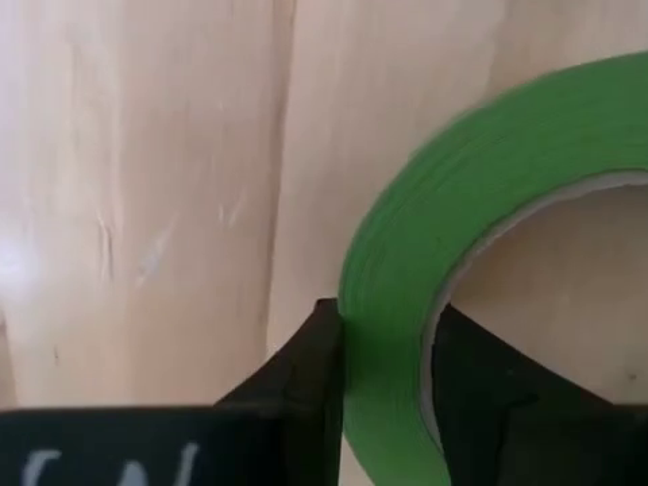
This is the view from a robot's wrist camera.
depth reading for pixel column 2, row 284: 15 centimetres
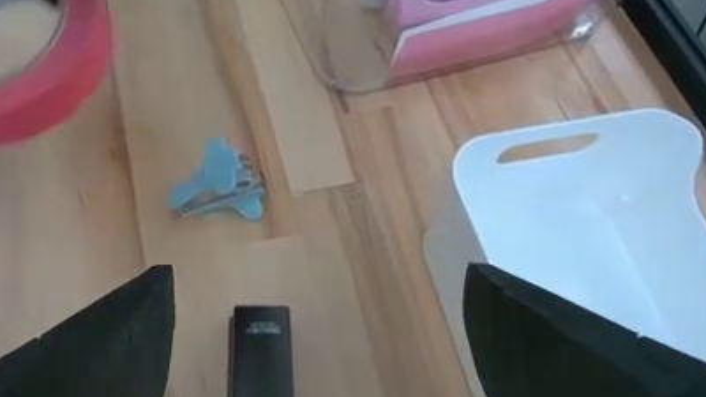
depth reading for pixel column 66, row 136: 34 centimetres
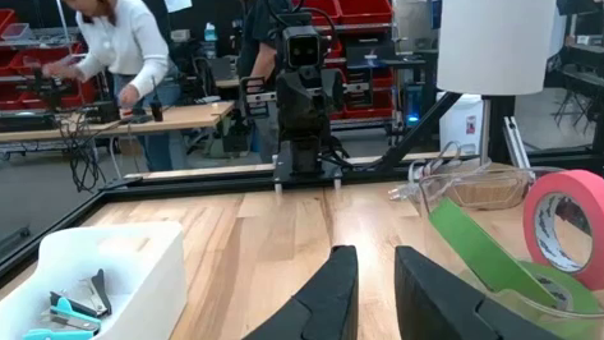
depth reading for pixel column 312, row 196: 72 centimetres
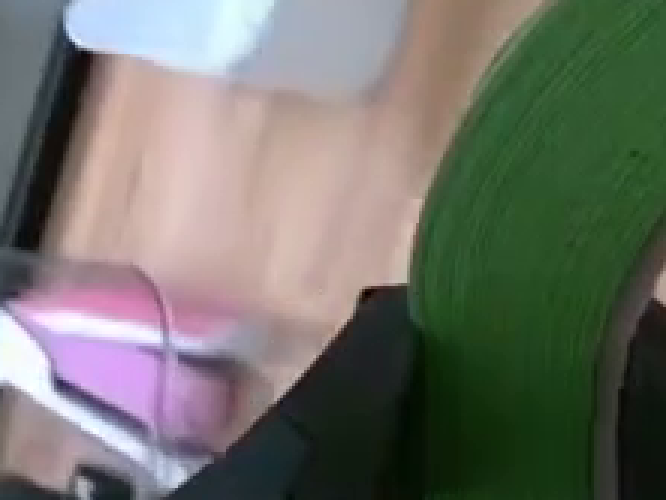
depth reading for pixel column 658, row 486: 8 centimetres
